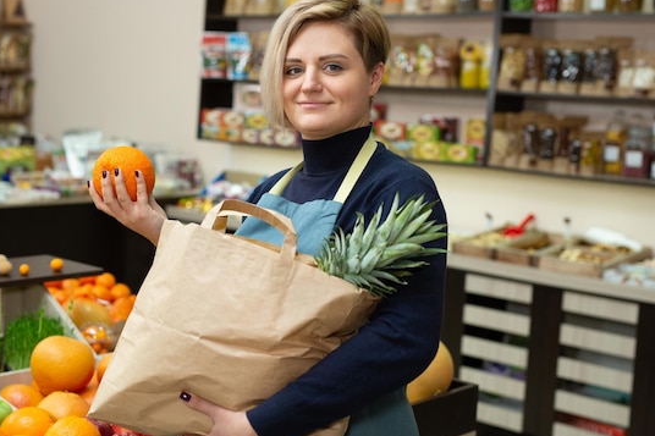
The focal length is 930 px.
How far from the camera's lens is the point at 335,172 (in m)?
1.65

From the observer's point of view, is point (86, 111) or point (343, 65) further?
point (86, 111)

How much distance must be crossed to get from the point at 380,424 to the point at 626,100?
311 centimetres

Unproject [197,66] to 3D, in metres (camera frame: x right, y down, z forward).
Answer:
(-0.84, -0.98, 6.04)

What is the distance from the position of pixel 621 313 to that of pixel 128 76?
13.1ft

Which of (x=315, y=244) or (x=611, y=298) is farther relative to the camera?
(x=611, y=298)

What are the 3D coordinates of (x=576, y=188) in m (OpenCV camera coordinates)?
(1.20, -0.14, 4.51)

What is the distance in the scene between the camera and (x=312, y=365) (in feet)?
4.71

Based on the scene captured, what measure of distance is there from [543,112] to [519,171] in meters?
0.32

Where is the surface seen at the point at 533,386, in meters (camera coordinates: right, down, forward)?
(0.90, 0.74, 4.10)

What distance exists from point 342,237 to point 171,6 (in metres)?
5.04

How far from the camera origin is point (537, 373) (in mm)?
4079

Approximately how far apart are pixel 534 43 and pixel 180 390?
347 cm

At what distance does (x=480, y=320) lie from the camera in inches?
167

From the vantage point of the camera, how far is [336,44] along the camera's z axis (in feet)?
5.18

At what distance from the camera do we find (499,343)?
165 inches

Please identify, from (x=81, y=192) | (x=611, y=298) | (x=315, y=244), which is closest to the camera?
(x=315, y=244)

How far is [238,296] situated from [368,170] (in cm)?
37

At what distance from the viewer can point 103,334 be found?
106 inches

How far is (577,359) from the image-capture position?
4.04 meters

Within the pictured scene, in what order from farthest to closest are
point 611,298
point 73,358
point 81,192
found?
point 81,192, point 611,298, point 73,358

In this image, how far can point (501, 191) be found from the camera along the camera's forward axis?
15.6 feet

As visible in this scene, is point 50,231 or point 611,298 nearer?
point 611,298
